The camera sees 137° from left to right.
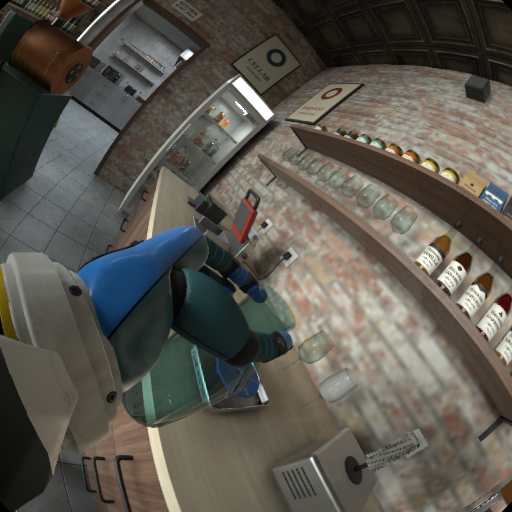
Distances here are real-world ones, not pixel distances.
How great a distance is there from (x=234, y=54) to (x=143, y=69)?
390.0 centimetres

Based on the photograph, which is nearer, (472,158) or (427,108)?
(472,158)

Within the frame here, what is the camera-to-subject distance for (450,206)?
1.735 feet

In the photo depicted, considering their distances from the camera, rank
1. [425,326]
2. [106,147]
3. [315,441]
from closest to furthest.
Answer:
[315,441]
[425,326]
[106,147]

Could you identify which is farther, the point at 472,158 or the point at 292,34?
the point at 292,34

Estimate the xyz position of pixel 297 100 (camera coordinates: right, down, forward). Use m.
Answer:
(0.497, -1.863, 2.062)

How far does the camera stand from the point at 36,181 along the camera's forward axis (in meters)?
1.14

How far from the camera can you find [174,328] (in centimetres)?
8.2

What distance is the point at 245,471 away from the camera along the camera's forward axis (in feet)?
0.80

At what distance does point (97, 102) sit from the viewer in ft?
10.25

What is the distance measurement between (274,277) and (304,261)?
180 mm

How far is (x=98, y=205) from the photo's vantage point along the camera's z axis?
180.3cm

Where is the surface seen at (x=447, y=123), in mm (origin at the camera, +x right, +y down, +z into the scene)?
(1122, -776, 715)

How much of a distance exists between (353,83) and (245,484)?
2.63m

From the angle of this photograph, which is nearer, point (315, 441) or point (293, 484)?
point (293, 484)

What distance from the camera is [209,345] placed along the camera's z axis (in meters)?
0.09

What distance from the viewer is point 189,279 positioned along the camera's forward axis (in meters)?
0.08

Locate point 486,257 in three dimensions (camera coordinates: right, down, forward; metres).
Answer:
(0.839, 0.005, 0.452)

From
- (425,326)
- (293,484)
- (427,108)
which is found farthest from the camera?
(427,108)

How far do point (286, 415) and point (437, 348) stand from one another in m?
0.53

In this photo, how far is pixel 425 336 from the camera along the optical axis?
0.53 m

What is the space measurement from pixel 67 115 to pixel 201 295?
15.959 ft

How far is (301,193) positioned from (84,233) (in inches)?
69.18
